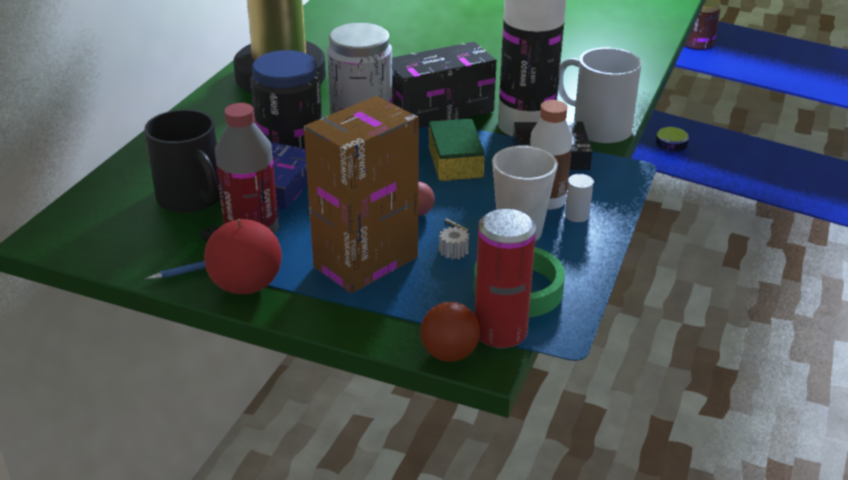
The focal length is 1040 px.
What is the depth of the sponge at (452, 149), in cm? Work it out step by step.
True span ≈ 6.3 cm
Opposite edges: (430, 151), (482, 147)
Span in the image = sqrt((482 - 430)^2 + (151 - 147)^2) = 52 px
Depth = focal length * true span / span in the image = 1040 * 6.3 / 52 = 126.0 cm
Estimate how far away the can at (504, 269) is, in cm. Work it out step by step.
True span ≈ 13.8 cm
Opposite edges: (501, 347), (507, 209)
Span in the image = sqrt((507 - 501)^2 + (347 - 209)^2) = 138 px
Depth = focal length * true span / span in the image = 1040 * 13.8 / 138 = 104.0 cm
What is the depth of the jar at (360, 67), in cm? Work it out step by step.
True span ≈ 8.0 cm
Opposite edges: (328, 69), (391, 66)
Span in the image = sqrt((391 - 328)^2 + (69 - 66)^2) = 63 px
Depth = focal length * true span / span in the image = 1040 * 8.0 / 63 = 132.1 cm
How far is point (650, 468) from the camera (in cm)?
190.4
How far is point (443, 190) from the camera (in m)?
1.255
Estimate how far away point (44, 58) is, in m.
1.266
